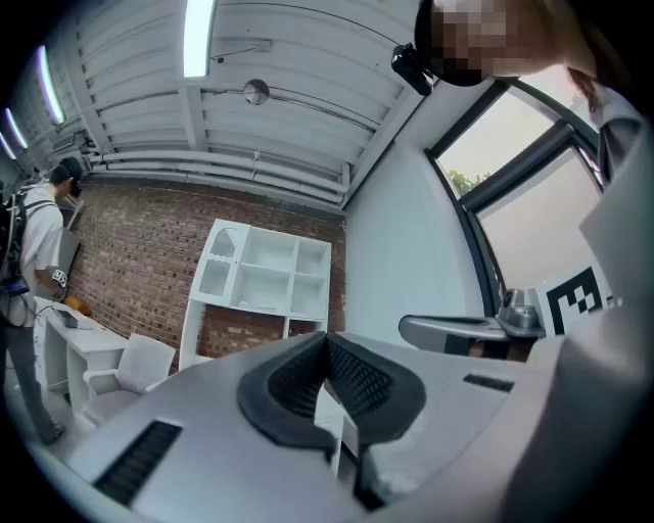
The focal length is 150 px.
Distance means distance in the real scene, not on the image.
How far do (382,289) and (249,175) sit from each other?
1.67m

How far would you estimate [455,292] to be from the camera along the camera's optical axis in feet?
1.93

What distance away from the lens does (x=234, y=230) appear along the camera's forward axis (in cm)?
111.5

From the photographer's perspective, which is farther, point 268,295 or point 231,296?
point 268,295

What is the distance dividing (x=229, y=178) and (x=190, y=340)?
1639mm

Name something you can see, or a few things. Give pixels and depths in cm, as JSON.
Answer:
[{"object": "hutch shelf", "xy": [268, 281], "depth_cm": 131.9}]

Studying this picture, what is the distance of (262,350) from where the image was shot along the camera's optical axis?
2.82 inches

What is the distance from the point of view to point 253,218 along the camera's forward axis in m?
1.57

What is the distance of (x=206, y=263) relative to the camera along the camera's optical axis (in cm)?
96.1

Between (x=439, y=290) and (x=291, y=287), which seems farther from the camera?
(x=291, y=287)

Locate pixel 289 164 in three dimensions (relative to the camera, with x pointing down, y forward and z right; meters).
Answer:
(-1.160, 1.699, -0.442)

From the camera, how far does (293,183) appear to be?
153.0cm

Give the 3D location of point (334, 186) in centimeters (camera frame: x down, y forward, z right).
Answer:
(-76.3, 152.6, 9.5)

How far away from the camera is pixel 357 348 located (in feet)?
0.25

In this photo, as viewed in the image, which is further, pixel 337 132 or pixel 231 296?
pixel 337 132

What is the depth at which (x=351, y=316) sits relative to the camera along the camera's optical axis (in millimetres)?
1439

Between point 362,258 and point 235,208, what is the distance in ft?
4.83

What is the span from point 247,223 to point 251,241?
1.105 feet
